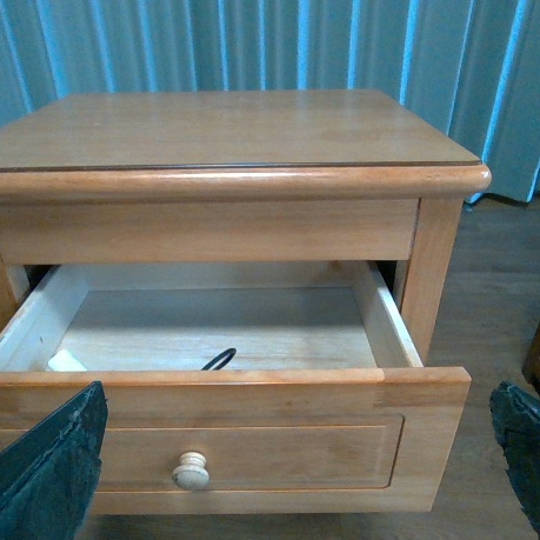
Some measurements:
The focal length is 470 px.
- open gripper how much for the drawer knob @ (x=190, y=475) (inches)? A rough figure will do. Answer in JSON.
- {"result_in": 1}
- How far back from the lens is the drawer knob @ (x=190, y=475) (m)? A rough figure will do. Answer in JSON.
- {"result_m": 0.32}
